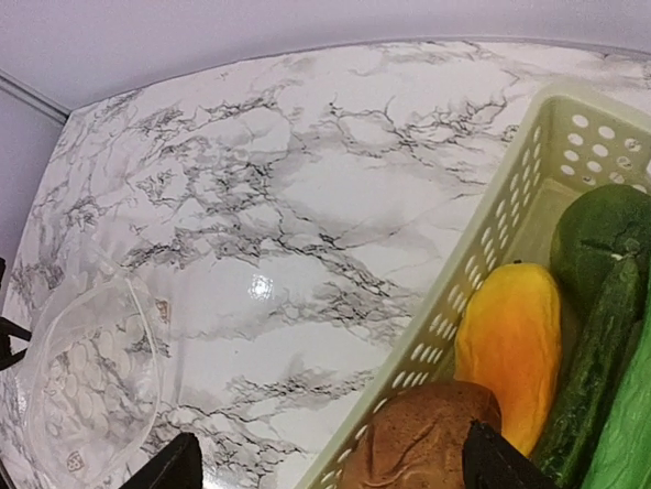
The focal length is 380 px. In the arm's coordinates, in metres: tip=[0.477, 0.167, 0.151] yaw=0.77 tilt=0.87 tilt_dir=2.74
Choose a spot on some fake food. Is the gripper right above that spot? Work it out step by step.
Fake food: at (510, 343)
Going straight down, the gripper lands at: (379, 433)
Offset right in the picture ≈ 0.053 m
Offset up in the picture ≈ 0.033 m
Picture right, in the arm's axes = (cos(yaw), sin(yaw)) = (cos(0.77), sin(0.77)) = (0.718, 0.696)
Picture up, in the arm's axes = (-sin(yaw), cos(yaw)) = (-0.696, 0.718)
Move = offset right × picture right + offset up × picture up = 0.053 × (0.718, 0.696) + 0.033 × (-0.696, 0.718) = (0.015, 0.061) m
Goal = tip + move = (0.477, 0.167) + (0.015, 0.061) = (0.492, 0.228) m
Distance to move = √(0.015² + 0.061²) = 0.063 m
Lined up (within 0.02 m)? 0.063 ≥ 0.02, so no
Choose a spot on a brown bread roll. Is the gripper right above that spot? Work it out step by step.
Brown bread roll: at (417, 452)
Going straight down, the gripper lands at: (379, 433)
Offset right in the picture ≈ 0.016 m
Offset up in the picture ≈ -0.007 m
Picture right, in the arm's axes = (cos(yaw), sin(yaw)) = (cos(0.77), sin(0.77)) = (0.718, 0.696)
Picture up, in the arm's axes = (-sin(yaw), cos(yaw)) = (-0.696, 0.718)
Move = offset right × picture right + offset up × picture up = 0.016 × (0.718, 0.696) + (-0.007) × (-0.696, 0.718) = (0.016, 0.006) m
Goal = tip + move = (0.477, 0.167) + (0.016, 0.006) = (0.493, 0.173) m
Distance to move = √(0.016² + 0.006²) = 0.017 m
Lined up (within 0.02 m)? 0.017 < 0.02, so yes
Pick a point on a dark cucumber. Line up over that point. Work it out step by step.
Dark cucumber: at (593, 365)
Going straight down, the gripper lands at: (379, 433)
Offset right in the picture ≈ 0.089 m
Offset up in the picture ≈ 0.018 m
Picture right, in the arm's axes = (cos(yaw), sin(yaw)) = (cos(0.77), sin(0.77)) = (0.718, 0.696)
Picture up, in the arm's axes = (-sin(yaw), cos(yaw)) = (-0.696, 0.718)
Move = offset right × picture right + offset up × picture up = 0.089 × (0.718, 0.696) + 0.018 × (-0.696, 0.718) = (0.051, 0.075) m
Goal = tip + move = (0.477, 0.167) + (0.051, 0.075) = (0.528, 0.242) m
Distance to move = √(0.051² + 0.075²) = 0.091 m
Lined up to begin with (within 0.02 m)? 0.091 ≥ 0.02, so no
